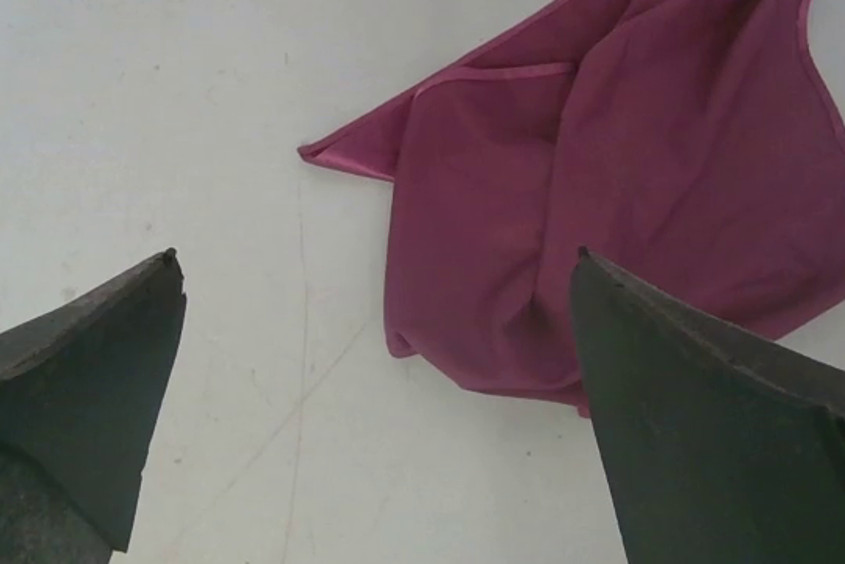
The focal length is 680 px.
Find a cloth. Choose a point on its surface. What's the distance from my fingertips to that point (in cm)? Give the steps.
Where the fingertips would meet: at (373, 268), depth ≈ 14.9 cm
Cloth: at (631, 132), depth ≈ 45.9 cm
Ahead = object depth − fingertip depth = 45.9 − 14.9 = 31.0 cm
Right of the fingertips ≈ 17.2 cm
Down from the fingertips ≈ -5.7 cm
Total distance = √(ahead² + right² + down²) = √(31.0² + 17.2² + (-5.7)²) = 35.9 cm
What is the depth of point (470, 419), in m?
0.414
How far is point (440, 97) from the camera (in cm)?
48.8
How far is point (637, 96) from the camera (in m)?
0.468
